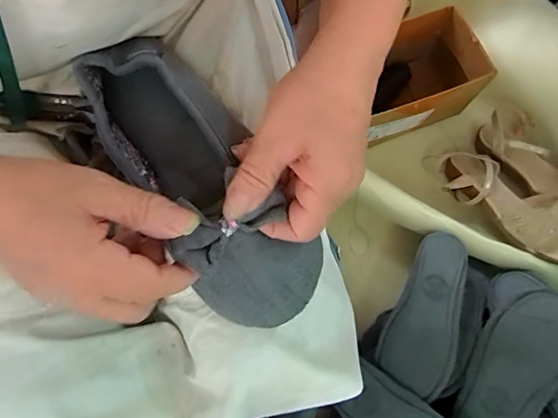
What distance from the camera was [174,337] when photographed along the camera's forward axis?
379mm

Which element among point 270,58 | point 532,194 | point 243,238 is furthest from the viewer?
point 532,194

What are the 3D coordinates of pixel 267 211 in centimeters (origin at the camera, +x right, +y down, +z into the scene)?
(-0.7, 0.0, 27.5)

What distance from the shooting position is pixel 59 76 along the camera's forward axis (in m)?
0.340

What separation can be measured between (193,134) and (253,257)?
107mm

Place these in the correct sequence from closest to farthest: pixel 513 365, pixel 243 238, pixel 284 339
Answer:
pixel 243 238 < pixel 284 339 < pixel 513 365

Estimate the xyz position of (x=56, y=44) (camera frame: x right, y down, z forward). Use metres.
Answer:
(-0.137, -0.102, 0.265)

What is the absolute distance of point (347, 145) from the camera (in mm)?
243

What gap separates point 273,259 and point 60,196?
12.8 cm

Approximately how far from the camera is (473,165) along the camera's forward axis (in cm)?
72.5

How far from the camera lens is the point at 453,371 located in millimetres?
611

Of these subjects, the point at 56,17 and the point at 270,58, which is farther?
the point at 270,58

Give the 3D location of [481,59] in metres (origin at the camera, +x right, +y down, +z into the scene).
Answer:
(0.306, -0.227, 0.649)

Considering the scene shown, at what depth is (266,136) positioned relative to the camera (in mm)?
247

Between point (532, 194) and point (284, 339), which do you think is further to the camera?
point (532, 194)

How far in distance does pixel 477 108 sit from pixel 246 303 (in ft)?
2.138

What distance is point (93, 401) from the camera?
0.326 meters

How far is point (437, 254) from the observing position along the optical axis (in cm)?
64.6

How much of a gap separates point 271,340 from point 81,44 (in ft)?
0.777

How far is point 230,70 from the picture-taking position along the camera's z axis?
1.151ft

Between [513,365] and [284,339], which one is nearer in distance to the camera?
[284,339]

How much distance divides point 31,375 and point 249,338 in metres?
0.148

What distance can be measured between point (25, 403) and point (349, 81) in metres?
0.298
